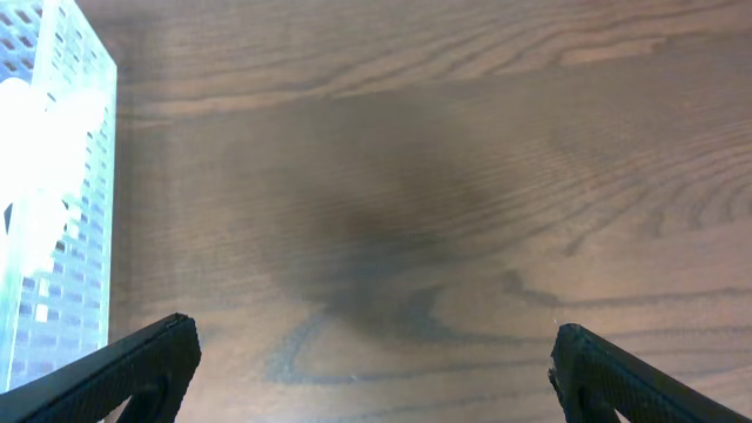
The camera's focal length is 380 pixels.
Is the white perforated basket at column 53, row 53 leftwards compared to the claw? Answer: Yes.
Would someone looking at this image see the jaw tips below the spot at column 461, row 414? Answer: No.
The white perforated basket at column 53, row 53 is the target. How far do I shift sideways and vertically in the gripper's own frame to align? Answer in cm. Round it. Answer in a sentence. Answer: It's 21 cm to the left and 6 cm up in the gripper's frame.
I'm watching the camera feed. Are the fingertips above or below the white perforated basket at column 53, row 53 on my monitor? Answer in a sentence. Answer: In the photo, the fingertips are below the white perforated basket at column 53, row 53.
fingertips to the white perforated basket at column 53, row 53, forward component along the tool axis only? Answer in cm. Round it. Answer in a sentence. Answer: Moving straight along its axis, the tool tip reaches the level of the white perforated basket at column 53, row 53 after 20 cm.
